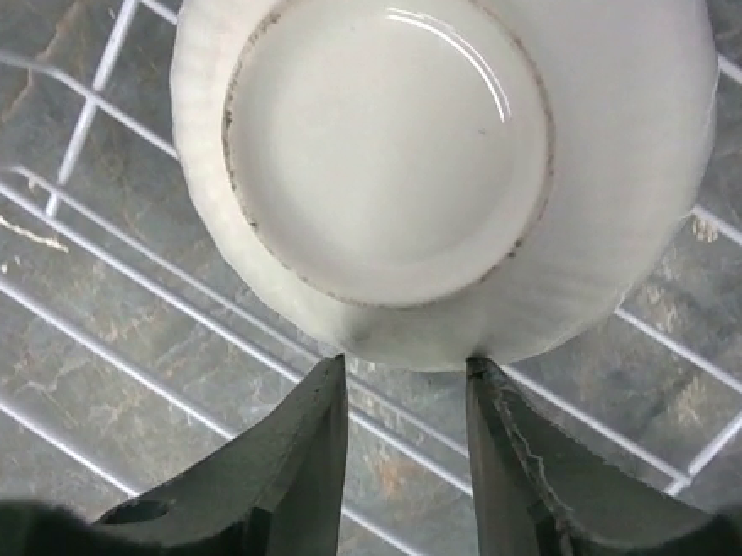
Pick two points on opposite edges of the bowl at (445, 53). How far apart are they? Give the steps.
True size: about 9.8 cm
Opposite edges: (174, 126), (712, 126)
Size in pixels = 712 - 174 = 538 px
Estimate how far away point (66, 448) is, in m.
0.274
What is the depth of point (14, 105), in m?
0.230
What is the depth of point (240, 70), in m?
0.123
